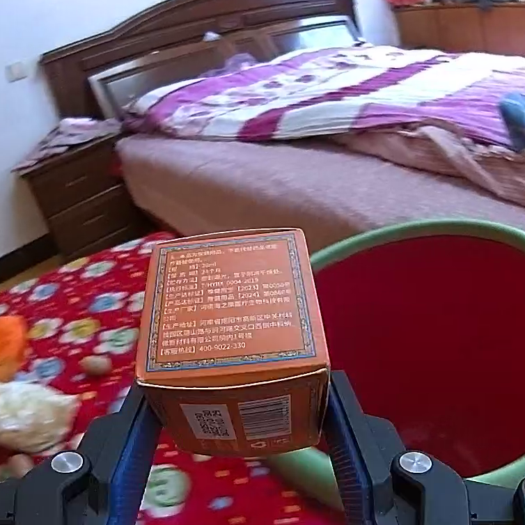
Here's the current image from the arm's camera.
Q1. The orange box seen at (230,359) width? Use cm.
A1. 4.2

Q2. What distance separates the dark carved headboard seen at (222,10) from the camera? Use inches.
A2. 83.0

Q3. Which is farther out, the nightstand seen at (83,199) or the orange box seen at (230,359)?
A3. nightstand

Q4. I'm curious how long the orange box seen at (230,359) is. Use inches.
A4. 2.4

